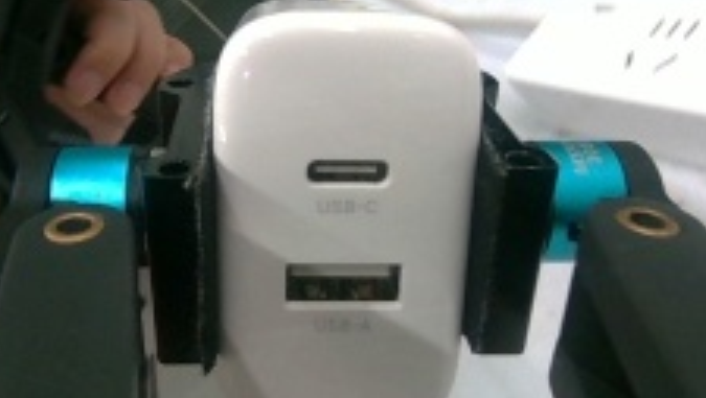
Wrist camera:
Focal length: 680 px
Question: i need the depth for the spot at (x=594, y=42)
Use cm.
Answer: Roughly 25.1 cm

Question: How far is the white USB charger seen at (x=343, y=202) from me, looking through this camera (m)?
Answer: Roughly 0.094 m

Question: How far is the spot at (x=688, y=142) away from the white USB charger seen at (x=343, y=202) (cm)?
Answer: Roughly 16.1 cm

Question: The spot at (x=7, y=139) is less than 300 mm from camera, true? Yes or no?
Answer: Yes

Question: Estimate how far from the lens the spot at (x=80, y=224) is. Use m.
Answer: Roughly 0.075 m

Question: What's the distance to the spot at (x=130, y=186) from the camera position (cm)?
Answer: Roughly 8.6 cm

